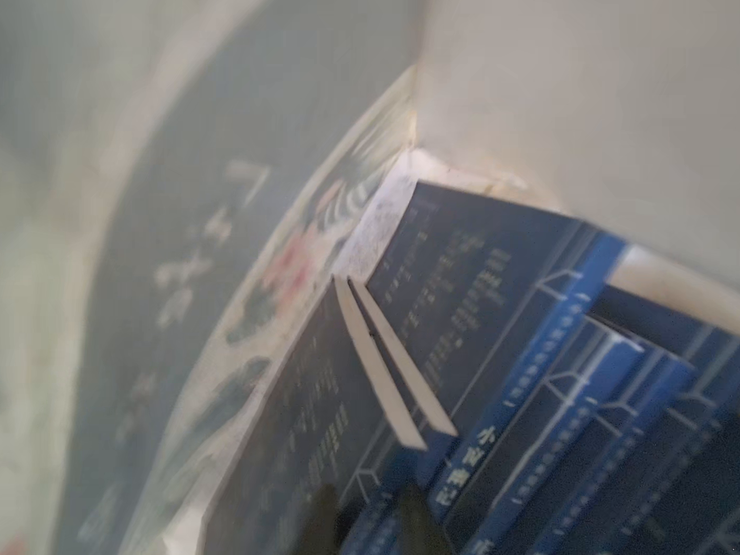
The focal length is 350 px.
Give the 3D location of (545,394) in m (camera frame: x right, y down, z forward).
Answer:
(0.044, 0.027, 0.086)

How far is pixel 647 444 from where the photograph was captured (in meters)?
0.088

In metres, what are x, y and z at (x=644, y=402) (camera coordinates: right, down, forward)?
(0.067, 0.028, 0.084)

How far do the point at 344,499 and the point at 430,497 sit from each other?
25mm

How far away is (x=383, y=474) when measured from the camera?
0.081m

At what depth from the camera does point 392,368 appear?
112 millimetres

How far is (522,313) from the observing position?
92 millimetres

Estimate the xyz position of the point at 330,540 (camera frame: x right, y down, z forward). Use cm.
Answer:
(-0.8, 5.1, 7.1)

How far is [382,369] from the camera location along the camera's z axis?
0.363ft

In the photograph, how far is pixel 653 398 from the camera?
84mm

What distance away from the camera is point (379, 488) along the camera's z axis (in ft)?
0.266

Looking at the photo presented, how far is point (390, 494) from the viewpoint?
0.083 metres

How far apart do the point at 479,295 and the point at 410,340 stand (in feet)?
0.102

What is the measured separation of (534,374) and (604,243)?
0.111ft

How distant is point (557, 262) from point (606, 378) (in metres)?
0.029

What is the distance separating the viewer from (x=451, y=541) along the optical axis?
0.092 metres
